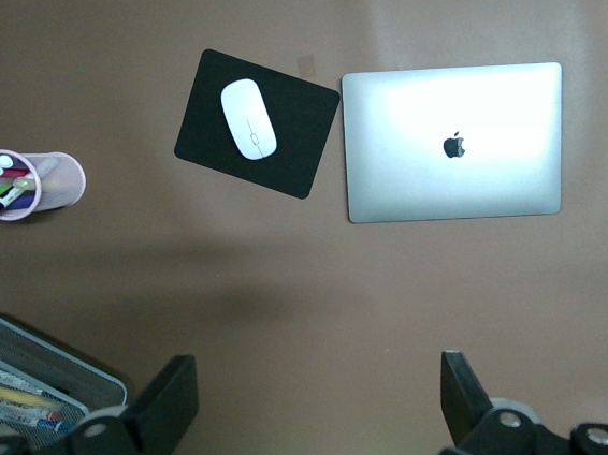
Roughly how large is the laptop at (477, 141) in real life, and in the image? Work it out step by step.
Actual size ≈ 30.3 cm
Opposite edges: (345, 147), (561, 138)
Size in the image = √((561 - 345)² + (147 - 138)²) = 216 px
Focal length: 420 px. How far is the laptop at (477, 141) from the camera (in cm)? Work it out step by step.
Distance from the camera = focal length · actual size / size in the image = 420 · 30.3 / 216 = 58.9 cm
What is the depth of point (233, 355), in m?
0.641
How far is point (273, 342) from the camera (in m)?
0.636
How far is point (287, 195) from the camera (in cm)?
60.8
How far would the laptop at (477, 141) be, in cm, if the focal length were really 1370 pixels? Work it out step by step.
Distance from the camera = focal length · actual size / size in the image = 1370 · 30.3 / 216 = 192.2 cm
